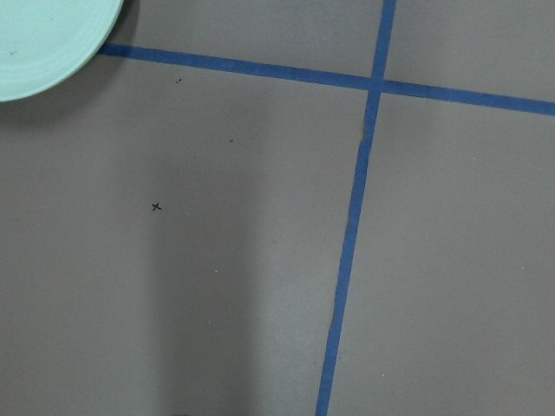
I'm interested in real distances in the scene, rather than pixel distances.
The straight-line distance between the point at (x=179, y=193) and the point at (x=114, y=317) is 13 cm.
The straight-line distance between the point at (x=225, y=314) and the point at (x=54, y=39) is 27 cm.
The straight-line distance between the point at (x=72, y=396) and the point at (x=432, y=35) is 44 cm.
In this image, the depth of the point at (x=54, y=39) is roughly 32 cm.
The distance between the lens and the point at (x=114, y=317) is 35 cm.
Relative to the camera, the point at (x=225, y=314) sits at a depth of 35 cm.
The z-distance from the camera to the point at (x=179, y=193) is 34 cm.
